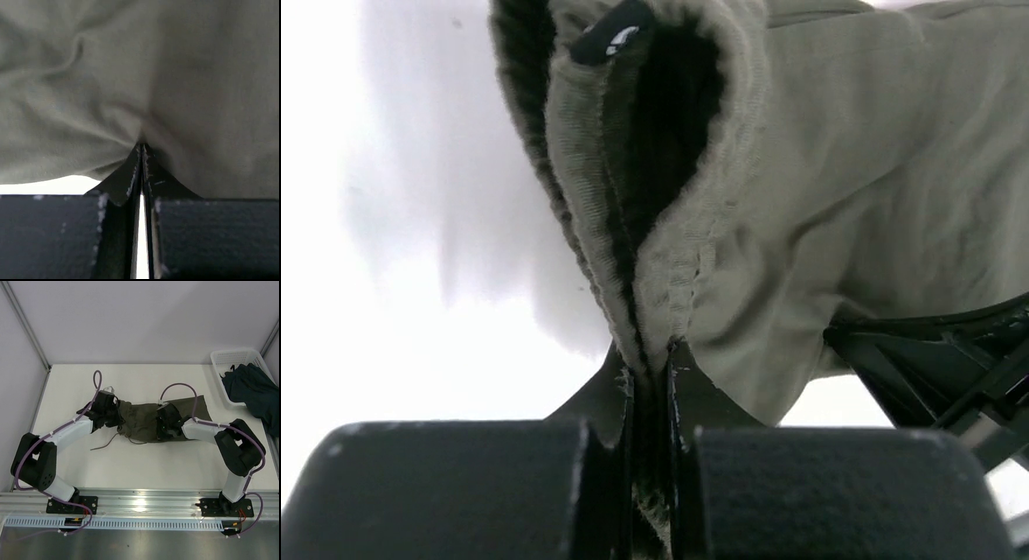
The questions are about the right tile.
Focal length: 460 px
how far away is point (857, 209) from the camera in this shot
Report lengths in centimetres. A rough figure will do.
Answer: 29 centimetres
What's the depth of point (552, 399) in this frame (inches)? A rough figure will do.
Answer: 9 inches
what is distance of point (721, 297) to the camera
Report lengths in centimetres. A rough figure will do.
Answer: 25 centimetres
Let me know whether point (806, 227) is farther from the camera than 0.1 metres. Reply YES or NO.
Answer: YES
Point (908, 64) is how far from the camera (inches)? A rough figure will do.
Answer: 10 inches
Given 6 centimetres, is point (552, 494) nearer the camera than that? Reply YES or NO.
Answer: YES
